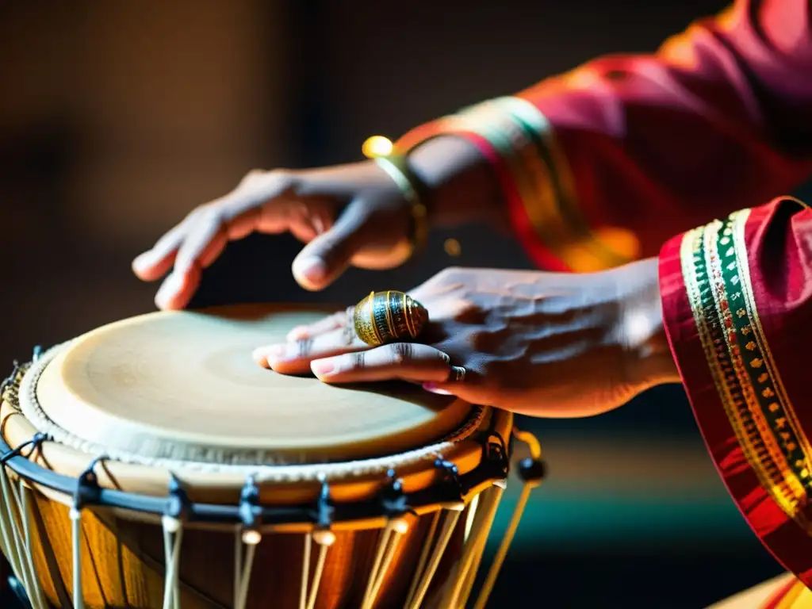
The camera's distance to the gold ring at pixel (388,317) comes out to 55.0 centimeters.
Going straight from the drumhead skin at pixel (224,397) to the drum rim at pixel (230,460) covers 5.2 centimeters.
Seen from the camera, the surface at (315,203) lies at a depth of 68.2 centimeters.
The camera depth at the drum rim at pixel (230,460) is 49.0 centimeters.
